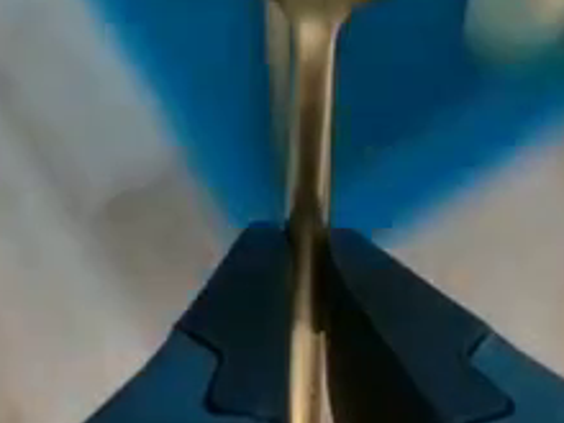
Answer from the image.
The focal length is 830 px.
The spot at pixel 396,178 appears at a camera distance of 19.6 centimeters.
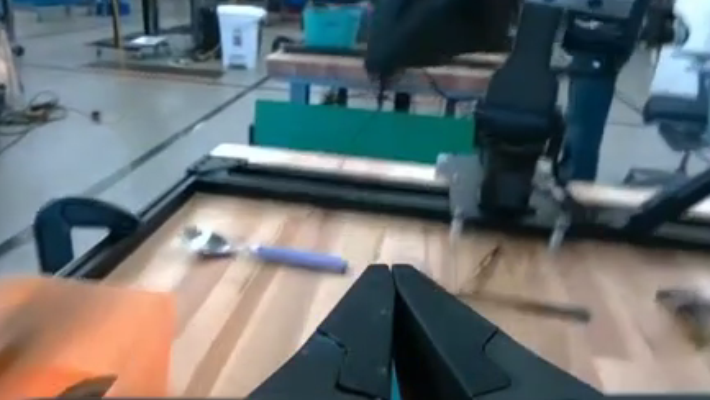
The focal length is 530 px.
The spot at pixel 117,68 appears at a camera distance of 528.1 centimeters.
